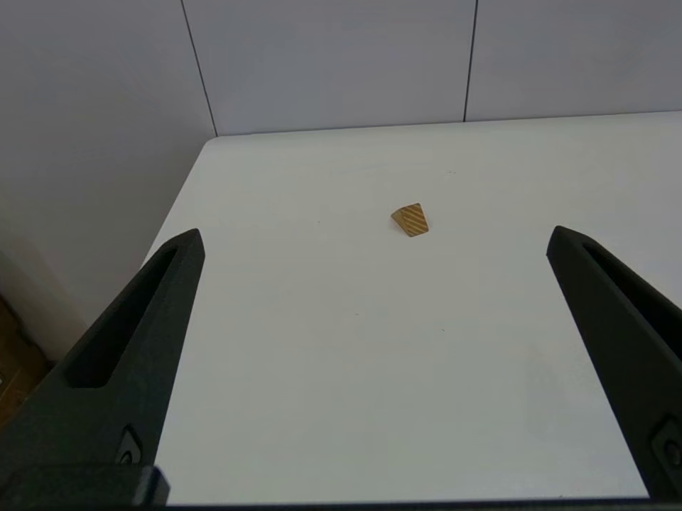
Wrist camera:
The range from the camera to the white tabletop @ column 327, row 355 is 39.5 cm.
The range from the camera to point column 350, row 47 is 65.5 cm.
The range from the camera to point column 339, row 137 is 70.8 cm.
